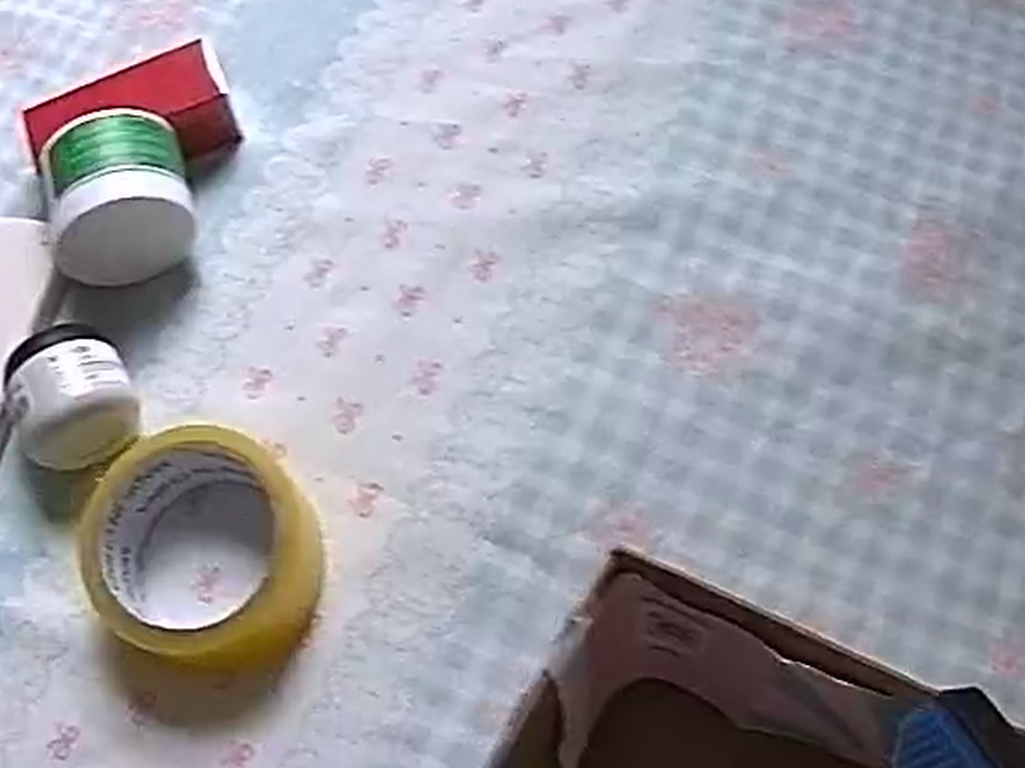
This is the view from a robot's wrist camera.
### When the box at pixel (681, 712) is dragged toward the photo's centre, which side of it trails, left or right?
right

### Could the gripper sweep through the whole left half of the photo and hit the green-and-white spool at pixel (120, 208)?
yes

